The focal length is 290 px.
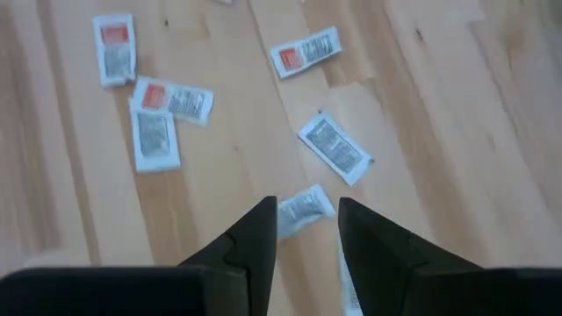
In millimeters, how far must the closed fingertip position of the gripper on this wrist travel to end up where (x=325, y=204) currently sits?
128

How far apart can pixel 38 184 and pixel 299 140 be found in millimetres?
207

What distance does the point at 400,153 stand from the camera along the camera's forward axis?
0.809 feet

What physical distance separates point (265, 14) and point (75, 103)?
0.177m

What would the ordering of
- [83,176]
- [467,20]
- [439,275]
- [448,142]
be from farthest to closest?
[467,20] > [448,142] > [83,176] > [439,275]

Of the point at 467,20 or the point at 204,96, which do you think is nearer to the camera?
the point at 204,96

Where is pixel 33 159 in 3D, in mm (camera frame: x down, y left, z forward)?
(1, 194, 221)

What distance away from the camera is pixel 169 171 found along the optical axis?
22.8 centimetres

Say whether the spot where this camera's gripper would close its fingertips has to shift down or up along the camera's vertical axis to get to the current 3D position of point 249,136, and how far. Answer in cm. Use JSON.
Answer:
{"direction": "up", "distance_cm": 3.7}

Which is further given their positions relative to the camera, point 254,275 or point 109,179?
point 109,179

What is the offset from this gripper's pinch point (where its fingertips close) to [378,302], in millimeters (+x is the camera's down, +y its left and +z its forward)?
(19, -14, -36)

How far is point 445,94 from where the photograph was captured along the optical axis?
0.852 ft

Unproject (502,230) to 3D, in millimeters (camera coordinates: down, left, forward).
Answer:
(62, -190, 243)

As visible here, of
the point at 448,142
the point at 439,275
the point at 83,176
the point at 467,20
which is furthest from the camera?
the point at 467,20

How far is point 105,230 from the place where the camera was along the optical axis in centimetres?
21.7

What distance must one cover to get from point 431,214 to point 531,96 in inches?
6.11

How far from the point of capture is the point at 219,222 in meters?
0.225

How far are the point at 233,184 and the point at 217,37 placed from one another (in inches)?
5.13

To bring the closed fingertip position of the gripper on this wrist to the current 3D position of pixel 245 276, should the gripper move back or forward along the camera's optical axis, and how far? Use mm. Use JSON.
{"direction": "back", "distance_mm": 53}

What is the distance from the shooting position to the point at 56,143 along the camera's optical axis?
224mm

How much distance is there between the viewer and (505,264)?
23.8 centimetres

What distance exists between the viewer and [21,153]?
0.725 feet

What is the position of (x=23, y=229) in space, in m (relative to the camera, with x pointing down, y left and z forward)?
(0.053, 0.194, 0.212)

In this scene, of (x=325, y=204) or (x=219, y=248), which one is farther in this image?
(x=325, y=204)

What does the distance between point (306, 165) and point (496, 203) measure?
0.171m

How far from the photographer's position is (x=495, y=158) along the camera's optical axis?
253mm

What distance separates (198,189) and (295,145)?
0.087 m
